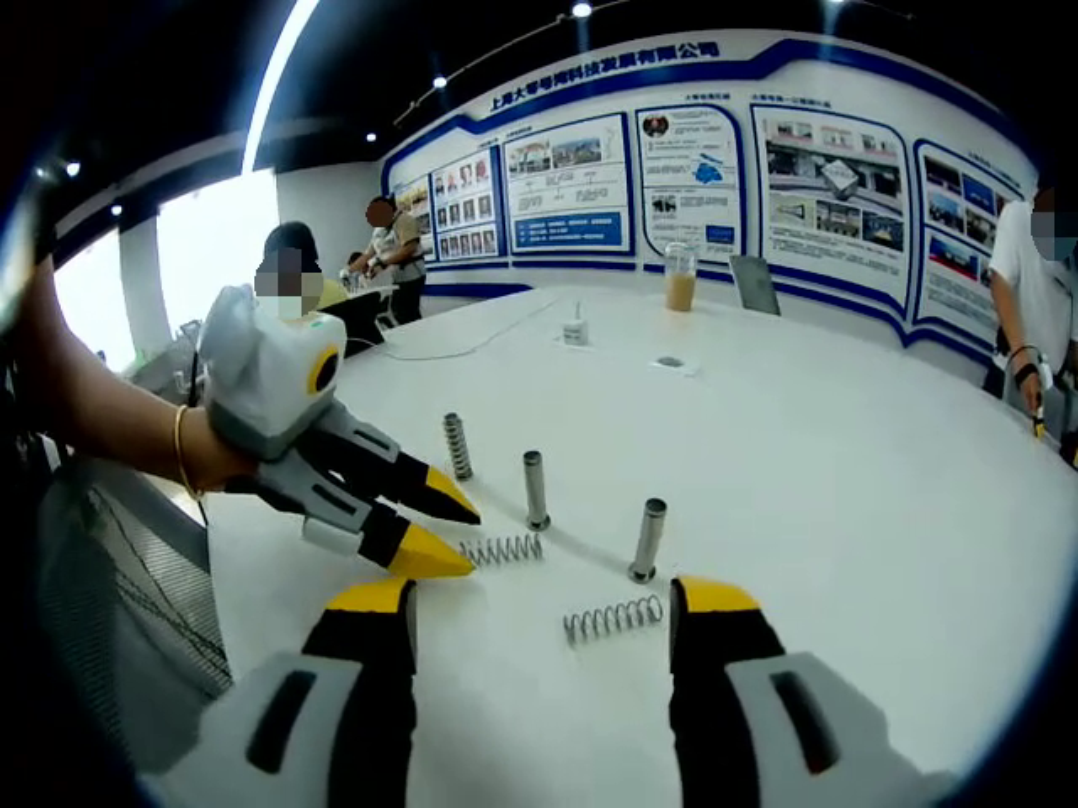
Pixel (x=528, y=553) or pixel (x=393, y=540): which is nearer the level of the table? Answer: pixel (x=528, y=553)
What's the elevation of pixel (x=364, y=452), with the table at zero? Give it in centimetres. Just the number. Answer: 7.2
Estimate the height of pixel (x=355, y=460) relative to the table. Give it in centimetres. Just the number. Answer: 6.8
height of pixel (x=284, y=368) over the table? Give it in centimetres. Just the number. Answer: 14.6
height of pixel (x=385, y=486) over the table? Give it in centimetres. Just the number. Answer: 4.8
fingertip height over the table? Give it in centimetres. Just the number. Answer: 6.6
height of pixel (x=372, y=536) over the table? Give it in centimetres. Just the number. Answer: 5.4
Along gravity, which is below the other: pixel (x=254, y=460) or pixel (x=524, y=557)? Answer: pixel (x=524, y=557)
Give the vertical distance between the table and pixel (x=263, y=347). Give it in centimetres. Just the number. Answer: 15.7
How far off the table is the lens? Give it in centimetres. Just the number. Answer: 18.0
